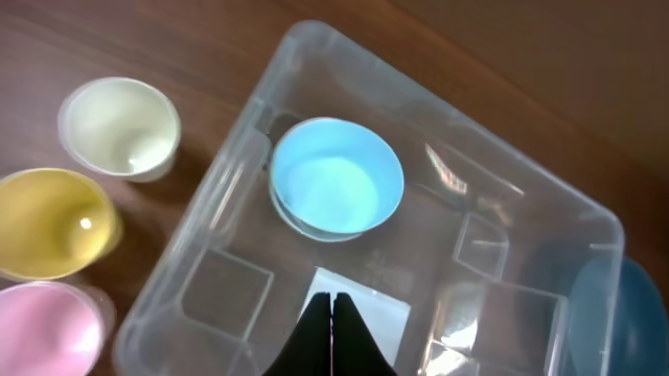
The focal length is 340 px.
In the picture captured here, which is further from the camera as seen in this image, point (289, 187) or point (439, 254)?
point (439, 254)

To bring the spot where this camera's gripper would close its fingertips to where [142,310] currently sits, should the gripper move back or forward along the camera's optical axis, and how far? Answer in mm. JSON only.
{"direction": "forward", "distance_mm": 98}

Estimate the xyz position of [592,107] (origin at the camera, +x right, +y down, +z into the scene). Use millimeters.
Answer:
(390, -125, 509)

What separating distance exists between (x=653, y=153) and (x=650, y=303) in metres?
0.250

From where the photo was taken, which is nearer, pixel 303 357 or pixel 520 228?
pixel 303 357

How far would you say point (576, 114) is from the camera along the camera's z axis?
0.534 m

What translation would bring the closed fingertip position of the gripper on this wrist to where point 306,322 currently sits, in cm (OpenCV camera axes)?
(-0.5, -0.4, -2.1)

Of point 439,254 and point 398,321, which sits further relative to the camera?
point 439,254

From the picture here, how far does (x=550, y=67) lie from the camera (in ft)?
1.530

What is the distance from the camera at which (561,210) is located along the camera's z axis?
36.0cm

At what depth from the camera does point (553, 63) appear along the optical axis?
1.499 feet

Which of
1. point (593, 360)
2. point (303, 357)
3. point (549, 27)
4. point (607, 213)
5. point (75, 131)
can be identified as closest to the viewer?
point (303, 357)

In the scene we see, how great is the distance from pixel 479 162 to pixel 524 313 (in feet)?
0.815

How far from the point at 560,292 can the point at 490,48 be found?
0.328 m

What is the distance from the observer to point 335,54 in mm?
281

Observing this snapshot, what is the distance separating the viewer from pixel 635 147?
0.563 meters

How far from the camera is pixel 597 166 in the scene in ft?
1.818

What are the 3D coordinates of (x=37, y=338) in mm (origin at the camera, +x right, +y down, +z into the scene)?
(-238, 120, 268)

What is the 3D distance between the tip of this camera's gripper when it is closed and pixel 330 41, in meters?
0.232

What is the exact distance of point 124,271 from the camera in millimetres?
306

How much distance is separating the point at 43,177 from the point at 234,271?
0.171 metres

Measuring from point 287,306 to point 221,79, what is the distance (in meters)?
0.252

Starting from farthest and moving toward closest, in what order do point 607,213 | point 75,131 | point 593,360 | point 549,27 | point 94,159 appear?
point 549,27
point 607,213
point 593,360
point 94,159
point 75,131

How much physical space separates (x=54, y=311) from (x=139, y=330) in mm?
155

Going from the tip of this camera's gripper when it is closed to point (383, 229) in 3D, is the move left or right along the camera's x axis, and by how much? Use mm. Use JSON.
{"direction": "right", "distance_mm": 57}

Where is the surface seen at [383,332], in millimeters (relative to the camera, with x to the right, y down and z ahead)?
(53, 159, 375)

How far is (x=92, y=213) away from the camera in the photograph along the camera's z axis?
0.992ft
